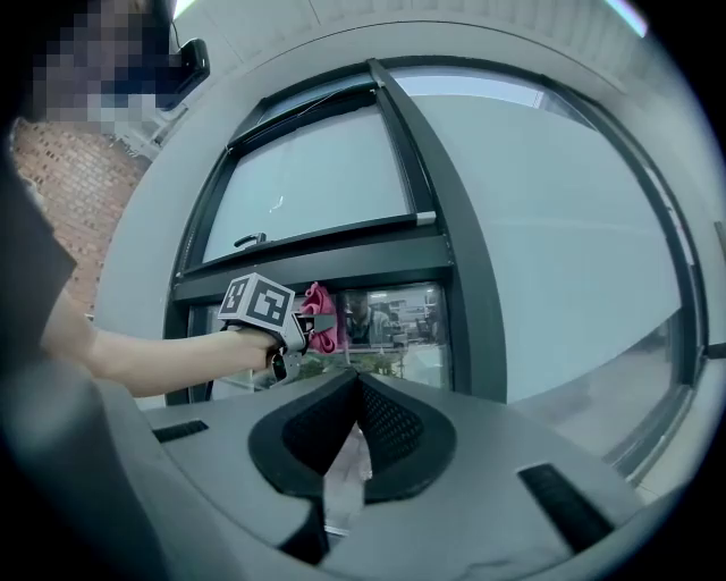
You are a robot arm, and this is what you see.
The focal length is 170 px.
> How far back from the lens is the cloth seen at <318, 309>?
12.9 in
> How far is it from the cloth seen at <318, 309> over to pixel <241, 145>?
38.1 in
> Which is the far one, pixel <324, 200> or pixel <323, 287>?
pixel <324, 200>
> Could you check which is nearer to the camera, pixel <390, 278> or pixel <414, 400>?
pixel <414, 400>
